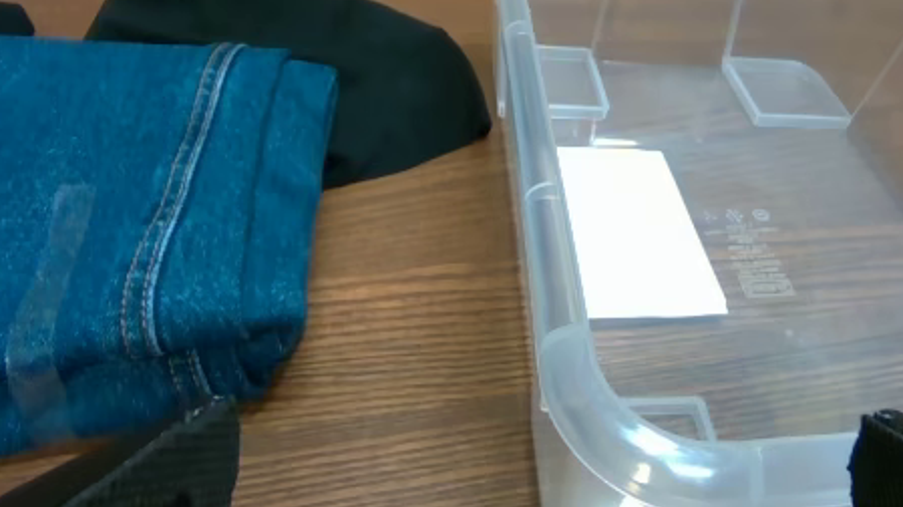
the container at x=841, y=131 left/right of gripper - right
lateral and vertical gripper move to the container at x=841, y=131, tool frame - right by 19.5 cm, then down by 7.8 cm
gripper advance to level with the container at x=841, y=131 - 34.5 cm
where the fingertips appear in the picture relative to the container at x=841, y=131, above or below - below
